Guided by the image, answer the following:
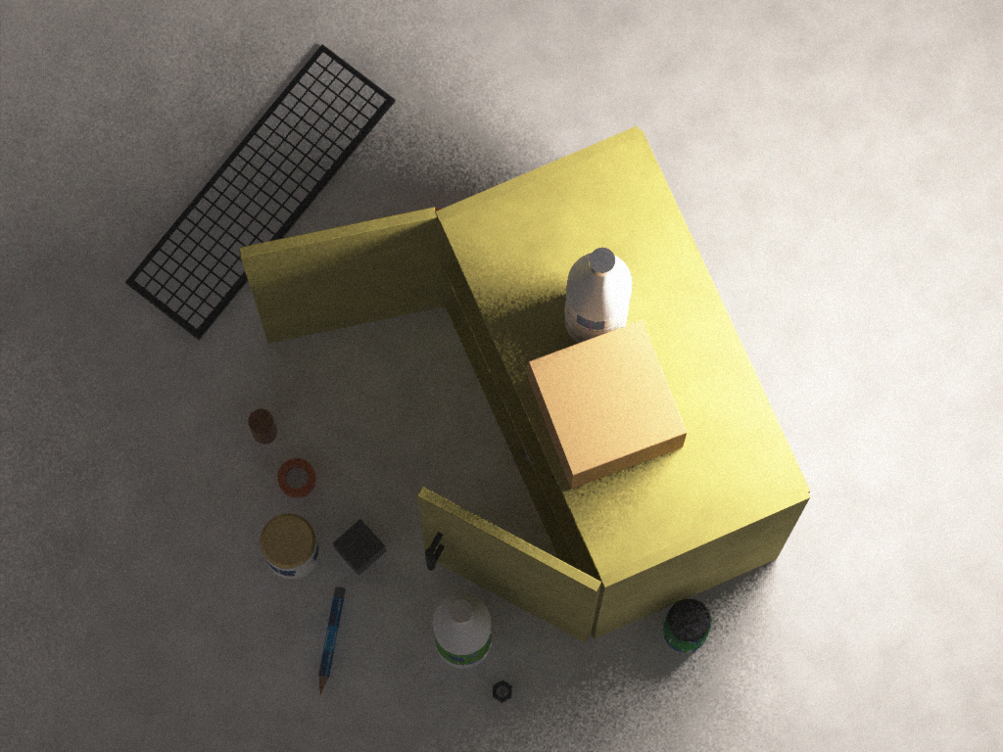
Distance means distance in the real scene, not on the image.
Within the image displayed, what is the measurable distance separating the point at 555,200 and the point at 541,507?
0.575 metres

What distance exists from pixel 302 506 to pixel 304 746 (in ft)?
1.070

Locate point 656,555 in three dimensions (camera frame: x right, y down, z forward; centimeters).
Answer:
(18.7, 21.7, 406.2)

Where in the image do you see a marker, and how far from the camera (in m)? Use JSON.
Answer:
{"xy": [331, 636], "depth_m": 4.532}

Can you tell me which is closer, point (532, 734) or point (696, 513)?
point (696, 513)

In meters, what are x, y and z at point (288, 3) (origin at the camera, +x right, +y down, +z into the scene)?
(-0.299, -0.523, 4.727)

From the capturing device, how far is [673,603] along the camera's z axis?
14.923ft

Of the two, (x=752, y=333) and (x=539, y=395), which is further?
(x=752, y=333)

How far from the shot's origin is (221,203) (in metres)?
4.651

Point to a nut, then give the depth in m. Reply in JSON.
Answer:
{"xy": [501, 684], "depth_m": 4.521}

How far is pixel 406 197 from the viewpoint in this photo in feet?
15.322

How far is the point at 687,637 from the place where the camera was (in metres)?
4.429

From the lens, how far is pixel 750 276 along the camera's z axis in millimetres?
4648

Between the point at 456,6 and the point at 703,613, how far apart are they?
941 mm

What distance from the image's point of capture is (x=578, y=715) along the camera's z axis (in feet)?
14.849

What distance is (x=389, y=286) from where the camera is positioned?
445.0 centimetres

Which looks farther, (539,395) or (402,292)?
(402,292)

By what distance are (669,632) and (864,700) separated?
11.61 inches

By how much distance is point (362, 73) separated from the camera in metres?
4.706
